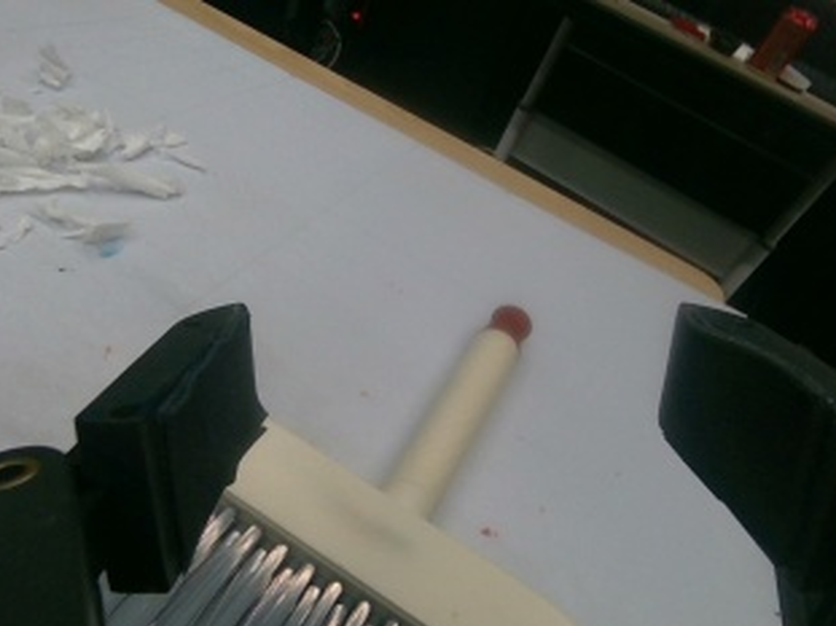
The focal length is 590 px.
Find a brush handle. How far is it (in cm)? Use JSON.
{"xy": [415, 487], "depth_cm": 21.8}
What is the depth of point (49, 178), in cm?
27.9
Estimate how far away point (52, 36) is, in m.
0.384
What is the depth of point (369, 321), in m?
0.288
